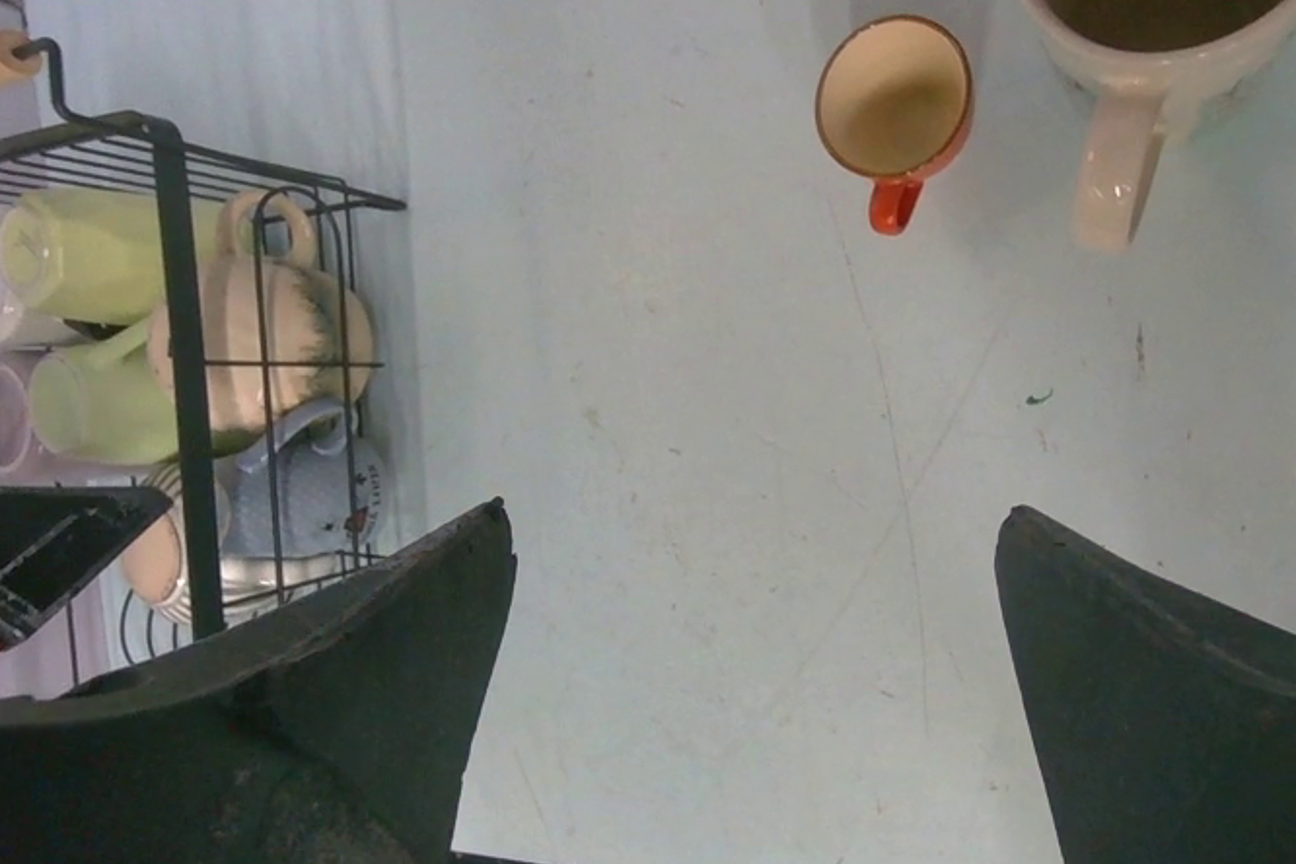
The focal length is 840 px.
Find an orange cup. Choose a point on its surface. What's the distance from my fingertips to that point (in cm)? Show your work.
Where the fingertips would meet: pixel (753, 522), depth ≈ 14.9 cm
Orange cup: pixel (896, 84), depth ≈ 37.1 cm
Forward = object depth − fingertip depth = 37.1 − 14.9 = 22.2 cm
Right of the fingertips ≈ 6.1 cm
Down from the fingertips ≈ -16.8 cm
Distance = √(forward² + right² + down²) = √(22.2² + 6.1² + (-16.8)²) = 28.5 cm
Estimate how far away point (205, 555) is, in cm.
38.2
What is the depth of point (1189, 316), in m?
0.347
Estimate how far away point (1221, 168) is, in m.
0.339
